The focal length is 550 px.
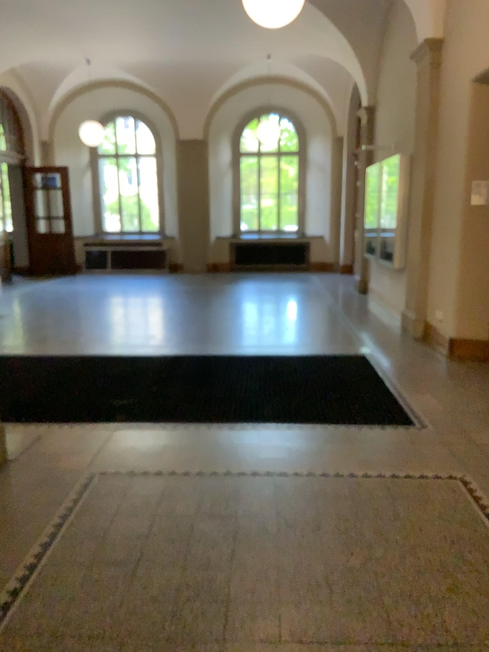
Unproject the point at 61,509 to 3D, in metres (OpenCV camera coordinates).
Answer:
(-0.92, 0.96, 2.79)

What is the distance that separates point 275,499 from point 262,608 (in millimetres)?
801

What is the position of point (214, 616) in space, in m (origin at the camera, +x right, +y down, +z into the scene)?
(-0.11, 1.10, 2.05)

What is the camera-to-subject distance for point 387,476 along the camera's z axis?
3.10 meters

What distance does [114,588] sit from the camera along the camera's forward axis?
220cm

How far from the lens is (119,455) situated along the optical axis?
3.40 meters

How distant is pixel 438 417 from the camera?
396cm

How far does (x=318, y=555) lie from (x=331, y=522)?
27 centimetres

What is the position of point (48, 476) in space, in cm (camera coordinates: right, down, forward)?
(-111, 89, 314)

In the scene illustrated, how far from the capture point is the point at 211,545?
8.14 ft

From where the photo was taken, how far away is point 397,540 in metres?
2.50

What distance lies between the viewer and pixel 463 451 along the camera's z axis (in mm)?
3422

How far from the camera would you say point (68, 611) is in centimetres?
208

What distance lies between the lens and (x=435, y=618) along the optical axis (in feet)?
6.64

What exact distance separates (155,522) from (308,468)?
3.18 ft
